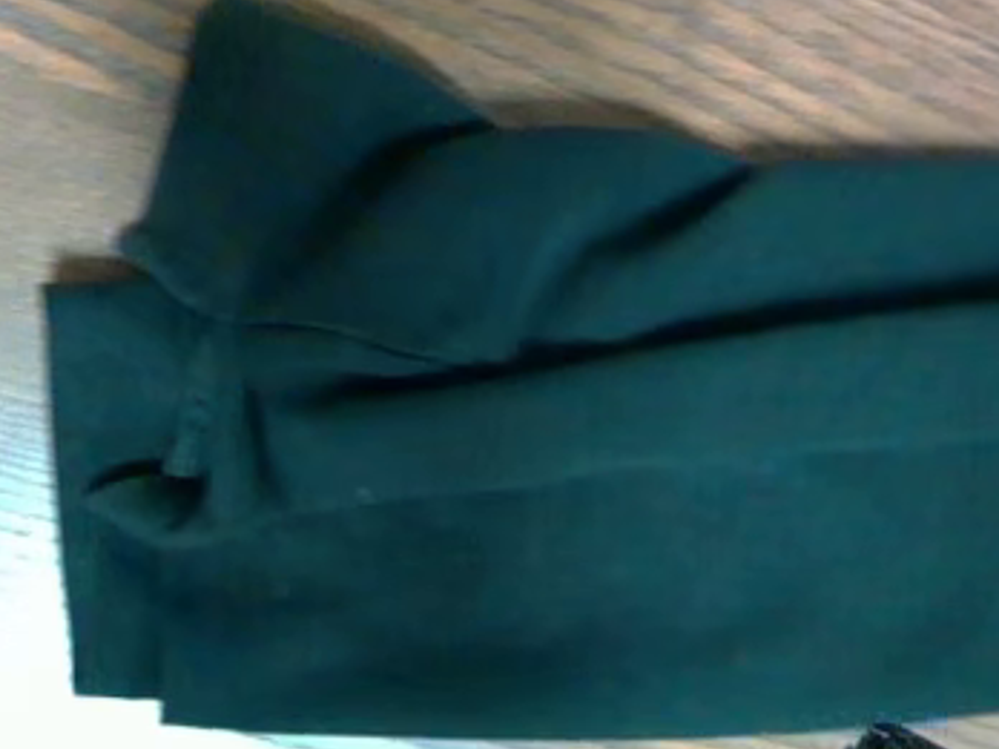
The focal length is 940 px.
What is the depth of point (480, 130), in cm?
27.5
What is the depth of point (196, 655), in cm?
27.6
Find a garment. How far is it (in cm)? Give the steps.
Pixel: (604, 434)
Opposite edges: (671, 732), (692, 141)
Span in the image = √((692 - 671)² + (732 - 141)²) = 591 px
Actual span ≈ 19.2 cm
Distance from the camera = focal length × actual span / span in the image = 940 × 19.2 / 591 = 30.5 cm
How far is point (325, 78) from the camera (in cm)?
26.5
